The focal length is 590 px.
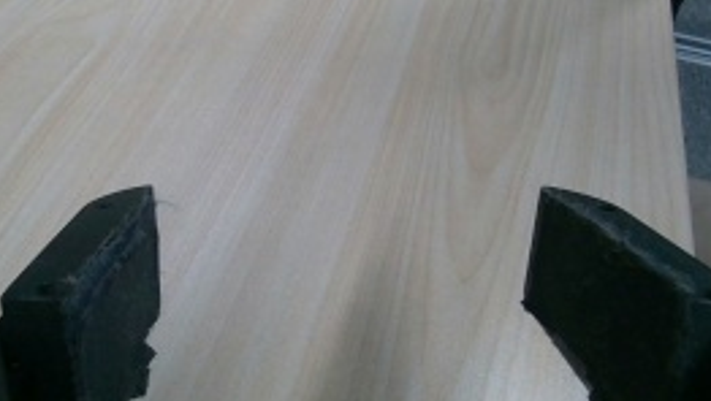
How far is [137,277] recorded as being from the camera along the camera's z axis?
88mm

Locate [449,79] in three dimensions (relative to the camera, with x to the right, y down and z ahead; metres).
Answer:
(0.036, -0.048, 0.237)

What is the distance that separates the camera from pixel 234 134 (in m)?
0.21

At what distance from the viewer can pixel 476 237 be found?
193mm

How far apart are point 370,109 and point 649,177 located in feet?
0.33

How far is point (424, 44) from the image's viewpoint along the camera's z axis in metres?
0.25

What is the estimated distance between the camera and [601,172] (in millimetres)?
215

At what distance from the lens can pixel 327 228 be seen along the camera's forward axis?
0.621 feet

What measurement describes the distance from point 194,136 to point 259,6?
8.1cm

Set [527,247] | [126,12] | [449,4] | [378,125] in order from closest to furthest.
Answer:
[527,247]
[378,125]
[126,12]
[449,4]

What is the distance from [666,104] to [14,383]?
243mm

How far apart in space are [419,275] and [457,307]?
1.5cm

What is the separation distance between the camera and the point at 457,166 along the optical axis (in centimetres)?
21.0

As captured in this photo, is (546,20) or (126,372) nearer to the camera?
(126,372)

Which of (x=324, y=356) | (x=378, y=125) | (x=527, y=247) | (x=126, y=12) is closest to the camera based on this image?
(x=324, y=356)

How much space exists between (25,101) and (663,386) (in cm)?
21.8

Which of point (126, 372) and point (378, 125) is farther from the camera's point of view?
point (378, 125)

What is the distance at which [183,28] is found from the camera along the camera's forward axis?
24.2cm

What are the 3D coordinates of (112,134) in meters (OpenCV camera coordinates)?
(-0.088, -0.024, 0.204)

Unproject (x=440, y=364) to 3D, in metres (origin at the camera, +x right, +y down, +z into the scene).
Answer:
(0.023, 0.045, 0.166)

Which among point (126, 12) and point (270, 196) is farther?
point (126, 12)

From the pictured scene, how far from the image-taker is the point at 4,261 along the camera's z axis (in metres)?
0.17

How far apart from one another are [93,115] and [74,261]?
15.3 cm
